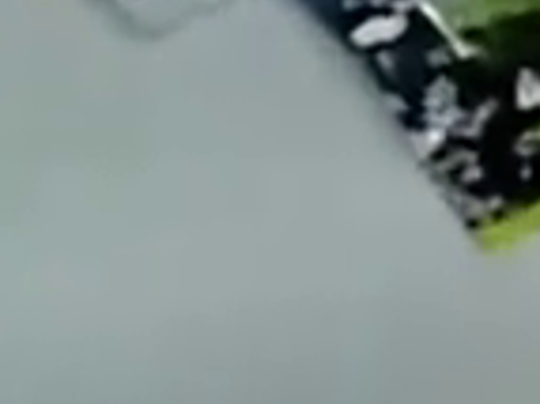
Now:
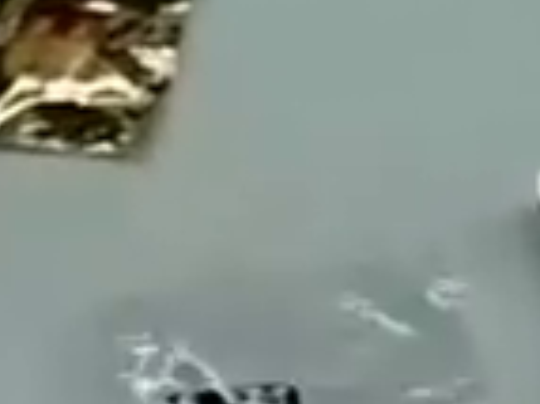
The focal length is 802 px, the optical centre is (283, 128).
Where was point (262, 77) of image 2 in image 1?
out of view
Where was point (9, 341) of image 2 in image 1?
out of view
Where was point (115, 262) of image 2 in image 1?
out of view
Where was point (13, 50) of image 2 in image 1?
out of view
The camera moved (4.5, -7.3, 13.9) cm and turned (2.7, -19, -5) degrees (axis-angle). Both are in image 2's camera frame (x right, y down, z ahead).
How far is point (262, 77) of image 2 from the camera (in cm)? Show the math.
In image 1: out of view, so can't triangulate
Depth ≈ 19.0 cm
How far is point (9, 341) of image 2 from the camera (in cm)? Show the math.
In image 1: out of view, so can't triangulate
Depth ≈ 14.5 cm
